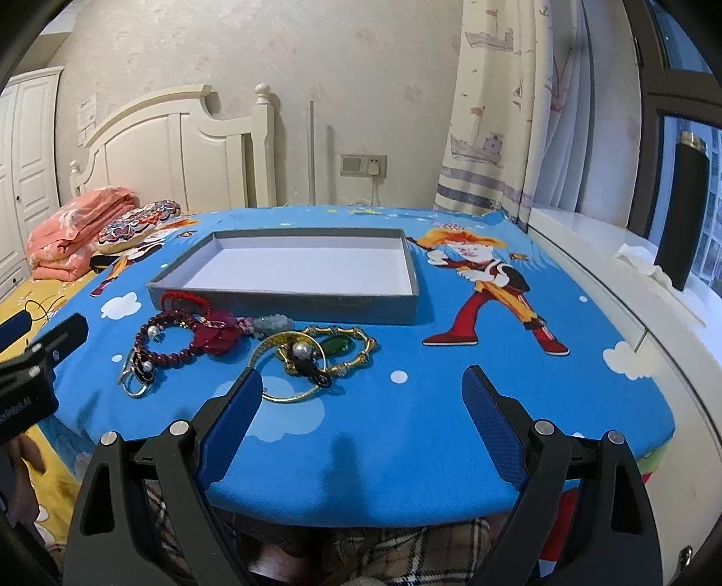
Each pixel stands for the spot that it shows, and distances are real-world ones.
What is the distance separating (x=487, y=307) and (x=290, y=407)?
0.220 metres

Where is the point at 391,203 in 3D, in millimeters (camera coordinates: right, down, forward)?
(112, -373, 1055)

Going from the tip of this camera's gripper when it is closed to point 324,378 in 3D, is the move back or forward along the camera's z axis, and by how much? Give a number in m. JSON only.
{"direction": "forward", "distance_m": 0.054}

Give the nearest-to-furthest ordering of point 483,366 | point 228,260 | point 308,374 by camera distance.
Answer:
1. point 308,374
2. point 483,366
3. point 228,260

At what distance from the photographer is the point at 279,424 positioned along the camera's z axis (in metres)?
0.163

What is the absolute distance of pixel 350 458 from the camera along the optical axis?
14.5 centimetres

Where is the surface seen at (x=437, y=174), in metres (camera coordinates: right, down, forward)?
(0.289, -0.480, 0.981)

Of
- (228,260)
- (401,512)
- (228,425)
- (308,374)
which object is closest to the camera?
(228,425)

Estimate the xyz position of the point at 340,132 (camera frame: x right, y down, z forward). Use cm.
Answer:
(-8.5, -62.4, 91.6)

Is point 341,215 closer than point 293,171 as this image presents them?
Yes

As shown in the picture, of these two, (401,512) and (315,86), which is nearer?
(401,512)

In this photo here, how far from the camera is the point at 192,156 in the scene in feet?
3.032

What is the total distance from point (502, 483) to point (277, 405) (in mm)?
156

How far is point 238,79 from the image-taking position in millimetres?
786

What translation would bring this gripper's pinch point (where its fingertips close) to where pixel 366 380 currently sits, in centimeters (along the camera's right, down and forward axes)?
(0.1, 2.4, 6.9)

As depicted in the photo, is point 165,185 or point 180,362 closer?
point 180,362

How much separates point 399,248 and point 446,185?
1.592ft

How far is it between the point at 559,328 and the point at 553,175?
42.5 centimetres

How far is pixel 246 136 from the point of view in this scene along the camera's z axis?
2.917ft

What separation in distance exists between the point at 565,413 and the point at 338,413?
6.85 inches

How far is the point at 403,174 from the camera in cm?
98.9

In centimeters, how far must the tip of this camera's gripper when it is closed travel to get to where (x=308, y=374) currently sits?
7.1

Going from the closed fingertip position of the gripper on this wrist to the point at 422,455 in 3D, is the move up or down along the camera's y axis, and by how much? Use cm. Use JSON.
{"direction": "down", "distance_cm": 5.9}

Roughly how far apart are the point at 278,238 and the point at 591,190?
2.341 ft

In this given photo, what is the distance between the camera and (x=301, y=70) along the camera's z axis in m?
0.777

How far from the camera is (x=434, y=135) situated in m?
0.897

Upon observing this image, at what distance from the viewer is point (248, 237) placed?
38.8 cm
